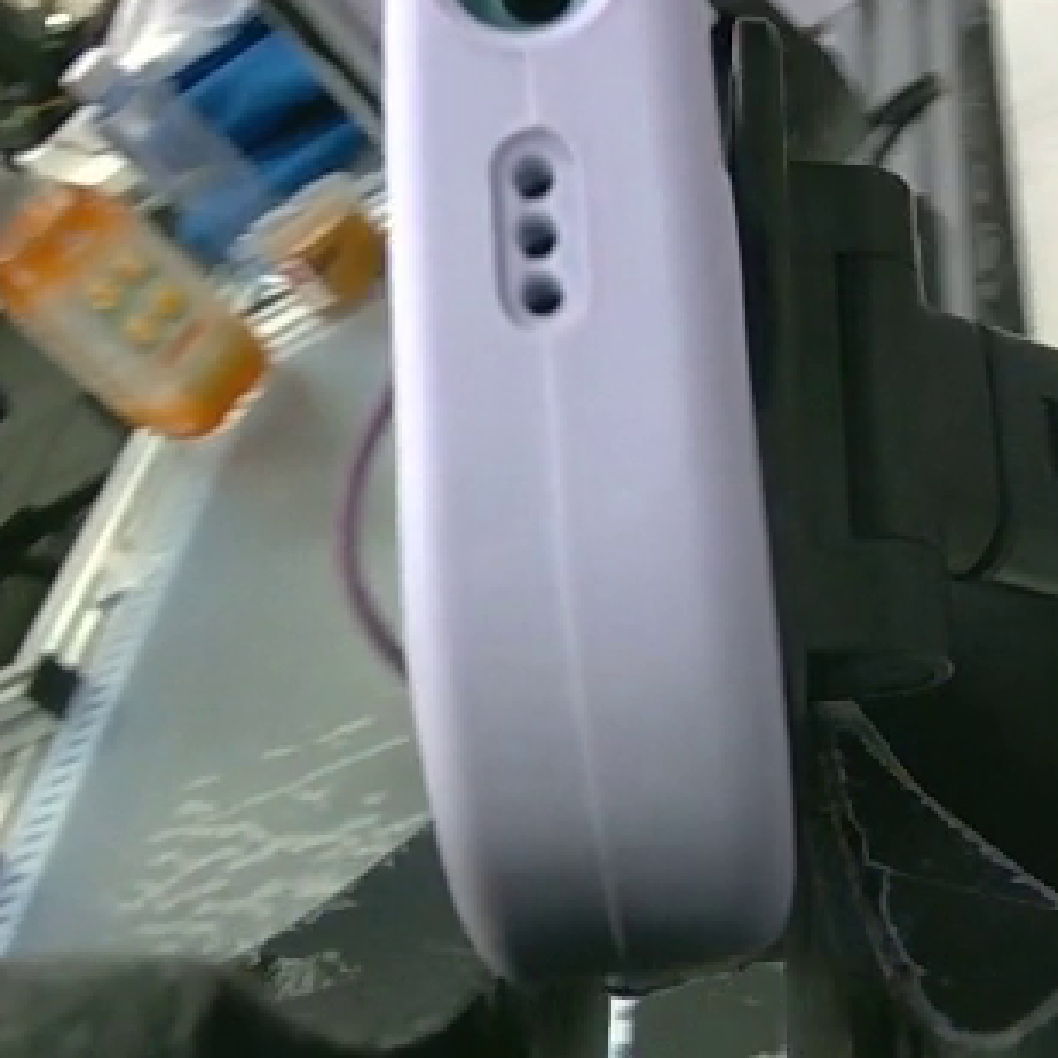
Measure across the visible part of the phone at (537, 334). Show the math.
True size ≈ 1.9 cm
Edge pixels: (398, 350), (739, 313)
Apparent size = √((739 − 398)² + (350 − 313)²) = 343 px
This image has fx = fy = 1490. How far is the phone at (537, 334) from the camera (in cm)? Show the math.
Depth = focal length × true size ÷ apparent size = 1490 × 1.9 ÷ 343 = 8.3 cm
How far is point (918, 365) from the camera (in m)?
0.127
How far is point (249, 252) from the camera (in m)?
1.010
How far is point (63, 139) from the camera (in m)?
1.278
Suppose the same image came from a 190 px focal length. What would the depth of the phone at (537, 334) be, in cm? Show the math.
Depth = focal length × true size ÷ apparent size = 190 × 1.9 ÷ 343 = 1.1 cm
